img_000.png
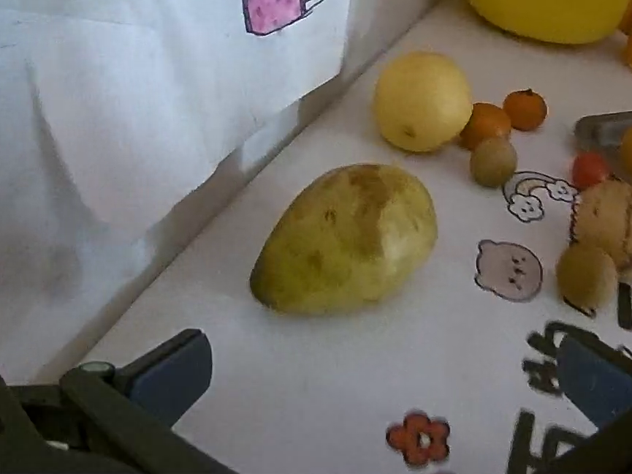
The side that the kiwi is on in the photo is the right.
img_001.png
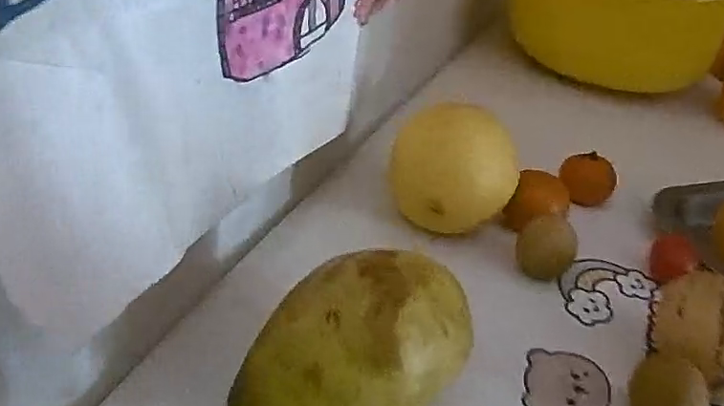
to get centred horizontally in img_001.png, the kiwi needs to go left.
